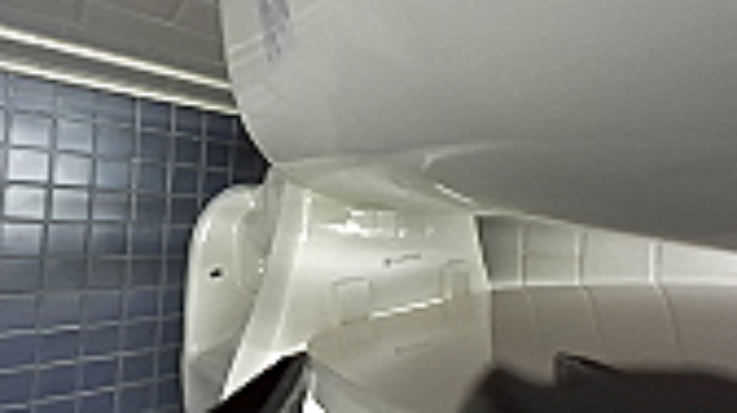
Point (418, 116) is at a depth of 0.170 metres.
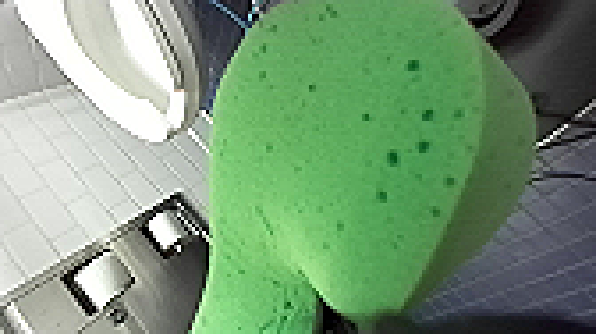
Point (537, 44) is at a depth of 0.304 metres.
